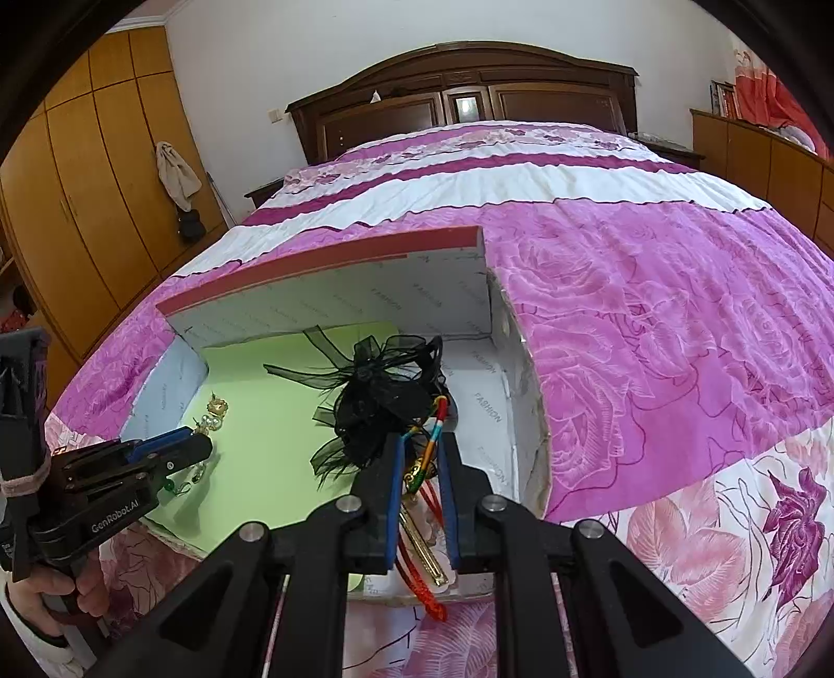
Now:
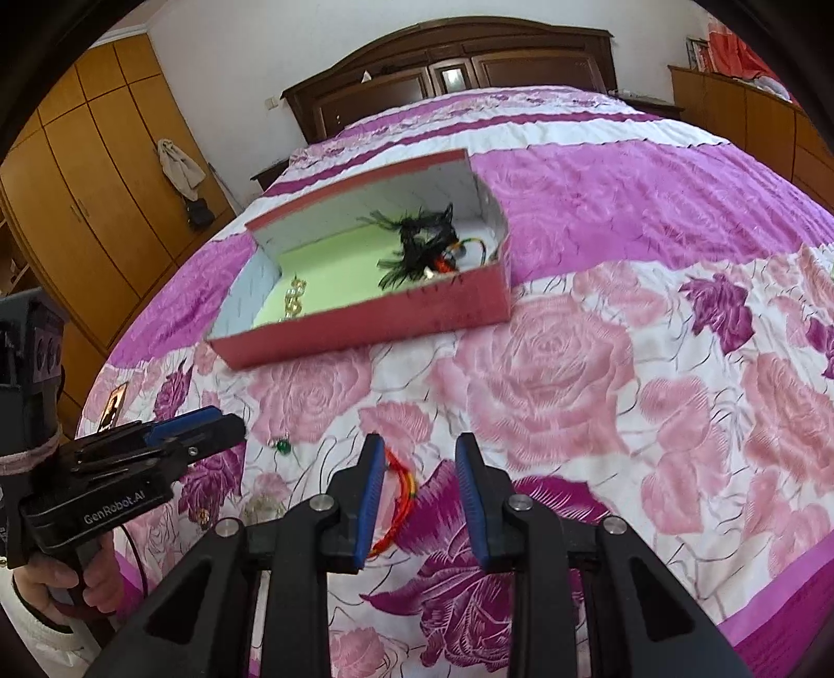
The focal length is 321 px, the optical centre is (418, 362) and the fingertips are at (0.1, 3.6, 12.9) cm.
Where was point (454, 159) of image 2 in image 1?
[455, 246]
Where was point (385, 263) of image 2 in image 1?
[329, 416]
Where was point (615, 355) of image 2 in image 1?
out of view
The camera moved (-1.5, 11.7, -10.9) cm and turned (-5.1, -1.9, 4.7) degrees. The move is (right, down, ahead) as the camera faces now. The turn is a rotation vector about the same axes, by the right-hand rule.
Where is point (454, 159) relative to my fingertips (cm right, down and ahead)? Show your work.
In image 1: (455, 246)
Lens distortion: too large to triangulate
Depth by eye ≈ 25.8 cm
Right of the camera ≈ 3.4 cm
Down from the camera ≈ -19.1 cm
Offset = (right, down, depth) − fingertips = (3.4, -19.1, 25.8) − (0.1, 3.6, 12.9) = (3.3, -22.7, 12.9) cm
Between the fingers? no
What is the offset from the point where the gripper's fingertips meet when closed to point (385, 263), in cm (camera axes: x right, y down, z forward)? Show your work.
In image 1: (329, 416)
Lens distortion: small
Without the rotation = (329, 416) rotated by (5.1, 1.9, -4.7) degrees = (345, 393)
Shift in y = 393 − 263 = 130 px
Pixels from centre = 393 − 362 = 31 px
Depth = (focal length × move down − pixels from centre × move ahead) ÷ shift = (321 × 11.7 − 31 × (-10.9)) ÷ 130 = (3755.7 − (-337.9)) ÷ 130 = 4093.6 ÷ 130 = 31.5 cm
Right of the camera ≈ -3.3 cm
Down from the camera ≈ -10.1 cm
Offset = (right, down, depth) − fingertips = (-3.3, -10.1, 31.5) − (0.1, 3.6, 12.9) = (-3.4, -13.7, 18.6) cm
Between the fingers? no
